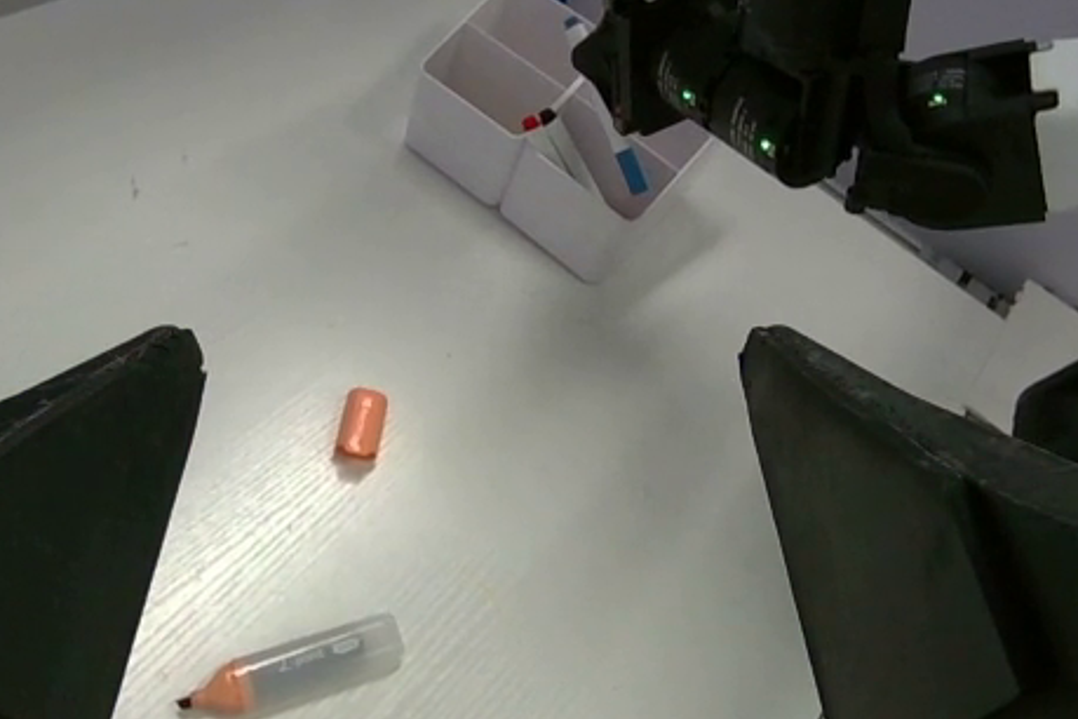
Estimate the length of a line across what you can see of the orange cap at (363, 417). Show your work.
Real size ≈ 4.0 cm
Opposite edges: (355, 457), (370, 389)
Size in the image = √((370 - 355)² + (457 - 389)²) = 70 px
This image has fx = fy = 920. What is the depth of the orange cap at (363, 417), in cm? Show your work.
Depth = focal length · real size / size in the image = 920 · 4.0 / 70 = 52.6 cm
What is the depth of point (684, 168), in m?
0.610
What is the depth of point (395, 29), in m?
0.778
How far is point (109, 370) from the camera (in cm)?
12.1
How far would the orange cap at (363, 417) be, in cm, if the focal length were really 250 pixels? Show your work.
Depth = focal length · real size / size in the image = 250 · 4.0 / 70 = 14.3 cm
